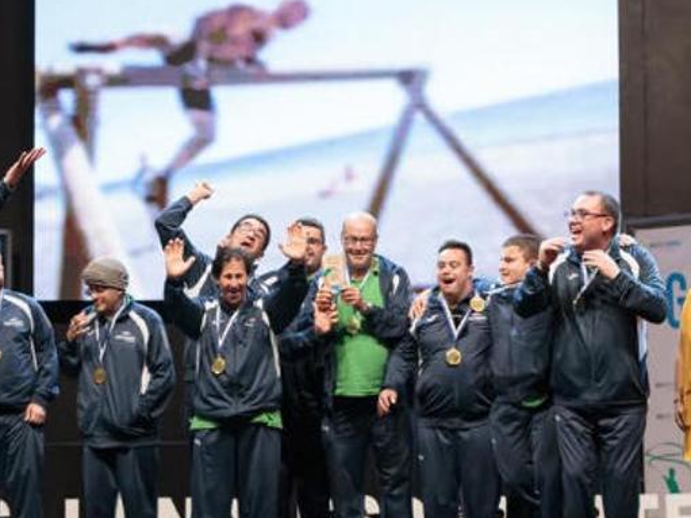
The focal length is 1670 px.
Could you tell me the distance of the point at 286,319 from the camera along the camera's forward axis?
23.3ft

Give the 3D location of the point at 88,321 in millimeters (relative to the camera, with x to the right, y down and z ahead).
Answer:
(-1198, 290, 7755)

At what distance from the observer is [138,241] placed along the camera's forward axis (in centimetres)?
1155

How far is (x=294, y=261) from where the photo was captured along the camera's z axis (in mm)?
6876

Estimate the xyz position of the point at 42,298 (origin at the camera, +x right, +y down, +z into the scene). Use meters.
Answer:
(-2.10, 0.27, 11.49)

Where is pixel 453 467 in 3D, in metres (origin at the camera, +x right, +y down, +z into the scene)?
(0.48, 0.92, 7.40)

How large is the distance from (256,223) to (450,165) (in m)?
3.97

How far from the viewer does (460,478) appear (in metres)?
7.42

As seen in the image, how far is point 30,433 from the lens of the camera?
25.8 ft

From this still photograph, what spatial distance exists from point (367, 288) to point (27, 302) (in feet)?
5.54

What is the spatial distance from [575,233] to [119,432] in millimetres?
2225

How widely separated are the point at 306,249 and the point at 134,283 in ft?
15.5

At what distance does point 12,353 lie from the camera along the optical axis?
25.7 feet

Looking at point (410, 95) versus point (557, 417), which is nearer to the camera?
point (557, 417)

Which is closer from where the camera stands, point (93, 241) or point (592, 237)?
point (592, 237)

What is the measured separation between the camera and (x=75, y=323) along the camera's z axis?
7.79 m

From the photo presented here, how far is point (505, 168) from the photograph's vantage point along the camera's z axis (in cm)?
1160

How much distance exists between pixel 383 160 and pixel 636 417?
5.24 meters

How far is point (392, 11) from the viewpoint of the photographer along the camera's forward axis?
11703 mm

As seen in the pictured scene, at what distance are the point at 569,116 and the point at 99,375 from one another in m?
5.09

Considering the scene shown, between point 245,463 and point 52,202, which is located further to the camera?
point 52,202
